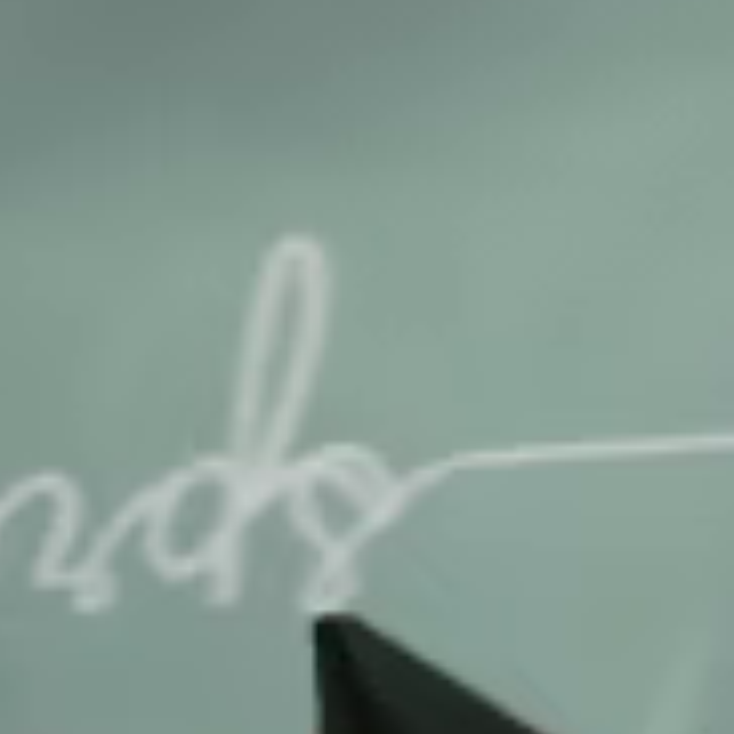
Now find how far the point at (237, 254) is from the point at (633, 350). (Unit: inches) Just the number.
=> 1.8
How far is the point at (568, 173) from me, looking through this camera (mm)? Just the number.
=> 209
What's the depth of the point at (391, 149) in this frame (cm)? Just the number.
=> 21.1
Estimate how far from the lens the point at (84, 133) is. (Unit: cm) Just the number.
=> 21.4
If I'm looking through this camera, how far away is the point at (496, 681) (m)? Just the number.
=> 0.233
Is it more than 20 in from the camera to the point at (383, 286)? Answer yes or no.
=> no
